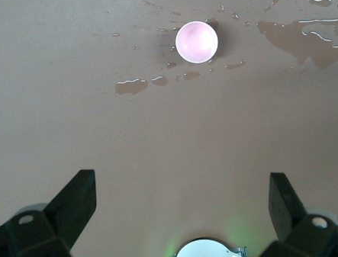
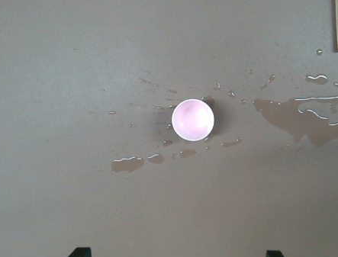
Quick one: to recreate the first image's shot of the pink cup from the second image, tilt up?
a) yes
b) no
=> b
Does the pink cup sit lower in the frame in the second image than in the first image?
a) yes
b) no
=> a
